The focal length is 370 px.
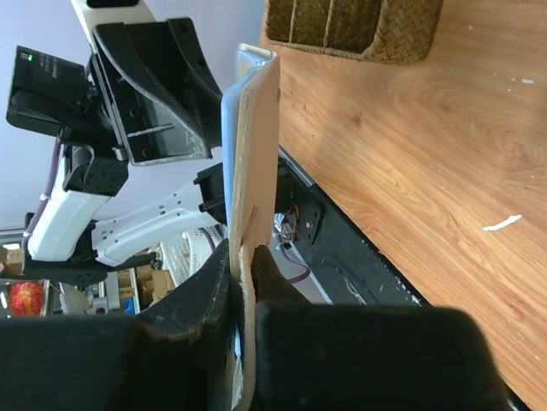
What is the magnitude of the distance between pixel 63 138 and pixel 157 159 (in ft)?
0.44

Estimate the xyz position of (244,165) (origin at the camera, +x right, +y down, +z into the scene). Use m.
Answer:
(-0.009, -0.012, 0.106)

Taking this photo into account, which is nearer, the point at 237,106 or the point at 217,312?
the point at 217,312

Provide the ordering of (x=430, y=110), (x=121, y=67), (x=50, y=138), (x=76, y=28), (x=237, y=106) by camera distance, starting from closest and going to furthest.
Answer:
1. (x=237, y=106)
2. (x=121, y=67)
3. (x=430, y=110)
4. (x=76, y=28)
5. (x=50, y=138)

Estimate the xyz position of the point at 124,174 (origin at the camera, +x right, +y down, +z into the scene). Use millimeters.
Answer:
(-162, -34, 391)

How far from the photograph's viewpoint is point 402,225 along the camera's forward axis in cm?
39.0

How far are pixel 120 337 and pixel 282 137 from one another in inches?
24.21

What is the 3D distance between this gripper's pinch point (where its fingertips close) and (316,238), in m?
0.41

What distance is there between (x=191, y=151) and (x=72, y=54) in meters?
0.55

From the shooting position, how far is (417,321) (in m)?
0.03

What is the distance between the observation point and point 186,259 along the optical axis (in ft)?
3.77

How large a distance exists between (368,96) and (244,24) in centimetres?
41.4

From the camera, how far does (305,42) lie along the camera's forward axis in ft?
1.50

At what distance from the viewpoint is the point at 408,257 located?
0.39 metres

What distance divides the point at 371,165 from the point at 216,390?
39.2 cm

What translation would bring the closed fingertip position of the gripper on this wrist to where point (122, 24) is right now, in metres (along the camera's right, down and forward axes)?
(-0.095, -0.144, 0.102)

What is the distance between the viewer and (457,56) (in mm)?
315

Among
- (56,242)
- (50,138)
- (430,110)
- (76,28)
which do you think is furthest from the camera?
(50,138)

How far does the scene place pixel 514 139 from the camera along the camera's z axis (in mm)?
278

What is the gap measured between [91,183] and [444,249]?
0.36 meters

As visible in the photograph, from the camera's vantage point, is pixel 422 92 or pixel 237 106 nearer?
pixel 237 106

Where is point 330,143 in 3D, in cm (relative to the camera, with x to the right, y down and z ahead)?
(7.7, -8.4, 50.1)

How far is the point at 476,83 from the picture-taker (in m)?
0.30

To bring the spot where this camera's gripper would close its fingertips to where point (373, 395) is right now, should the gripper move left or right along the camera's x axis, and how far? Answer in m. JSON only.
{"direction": "right", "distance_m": 0.019}

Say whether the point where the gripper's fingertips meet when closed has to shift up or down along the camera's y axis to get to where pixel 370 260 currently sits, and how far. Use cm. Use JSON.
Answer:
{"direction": "down", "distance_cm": 4.9}

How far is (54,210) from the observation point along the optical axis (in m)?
0.43

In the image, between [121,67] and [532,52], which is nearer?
[121,67]
